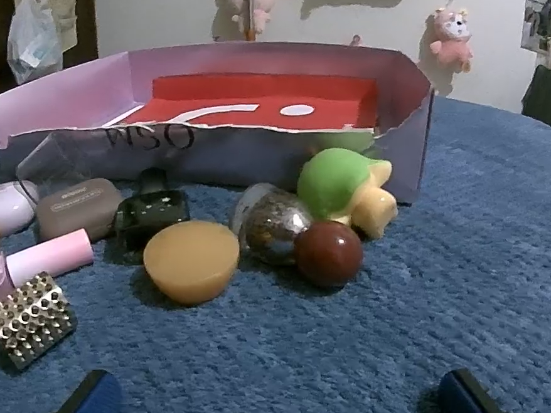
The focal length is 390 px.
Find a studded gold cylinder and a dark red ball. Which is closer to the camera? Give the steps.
Studded gold cylinder: pixel (34, 319), depth ≈ 11.5 cm
Dark red ball: pixel (327, 250), depth ≈ 14.4 cm
Comparison: 11.5 < 14.4
Closer to the camera: studded gold cylinder
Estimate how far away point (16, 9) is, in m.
0.78
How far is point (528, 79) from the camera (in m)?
1.23
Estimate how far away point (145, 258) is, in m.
0.14
